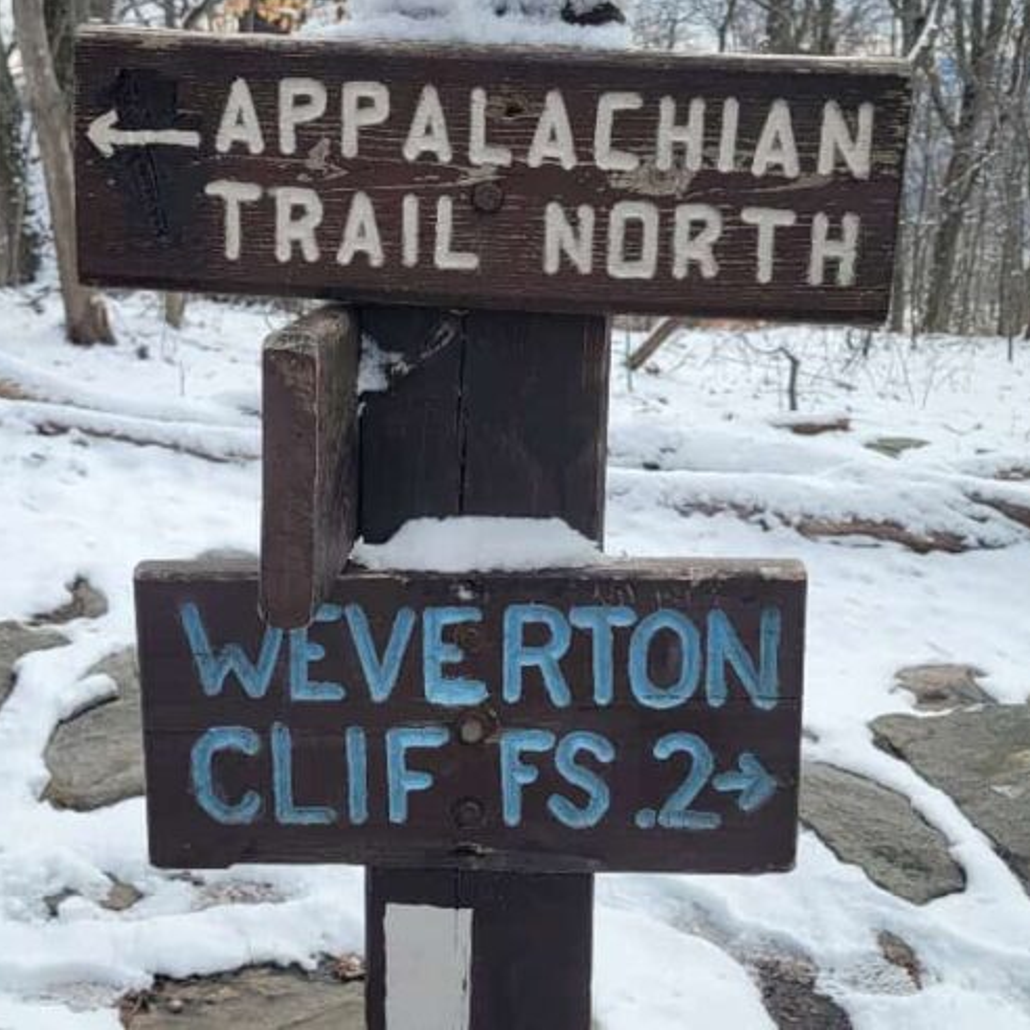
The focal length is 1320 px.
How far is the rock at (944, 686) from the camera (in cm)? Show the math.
Endpoints: (896, 688), (981, 681)
Physical size ≈ 25.6 cm
Apparent size = √((981 − 896)² + (688 − 681)²) = 85 px
Distance = focal length × physical size ÷ apparent size = 1320 × 25.6 ÷ 85 = 397.6 cm
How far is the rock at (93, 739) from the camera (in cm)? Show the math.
Endpoints: (102, 658), (102, 808)
Physical size ≈ 37.5 cm
Apparent size = 808 − 658 = 150 px
Distance = focal length × physical size ÷ apparent size = 1320 × 37.5 ÷ 150 = 330.0 cm
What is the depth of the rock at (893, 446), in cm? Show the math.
Endpoints: (864, 444), (930, 444)
Physical size ≈ 33.9 cm
Apparent size = 930 − 864 = 66 px
Distance = focal length × physical size ÷ apparent size = 1320 × 33.9 ÷ 66 = 678.0 cm
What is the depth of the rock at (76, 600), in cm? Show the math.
Endpoints: (35, 623), (87, 577)
Physical size ≈ 22.9 cm
Apparent size = √((87 − 35)² + (623 − 577)²) = 69 px
Distance = focal length × physical size ÷ apparent size = 1320 × 22.9 ÷ 69 = 438.1 cm
